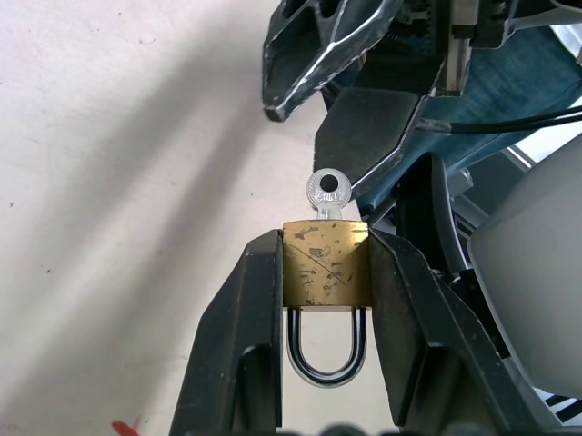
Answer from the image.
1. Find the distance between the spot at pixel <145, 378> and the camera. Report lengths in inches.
5.4 inches
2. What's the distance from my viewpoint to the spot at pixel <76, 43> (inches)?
7.3 inches
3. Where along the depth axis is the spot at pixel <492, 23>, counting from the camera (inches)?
4.4 inches
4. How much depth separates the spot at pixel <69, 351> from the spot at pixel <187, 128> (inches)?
3.1 inches
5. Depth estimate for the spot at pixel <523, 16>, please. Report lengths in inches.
4.9 inches
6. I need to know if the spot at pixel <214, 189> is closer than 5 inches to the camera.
Nope
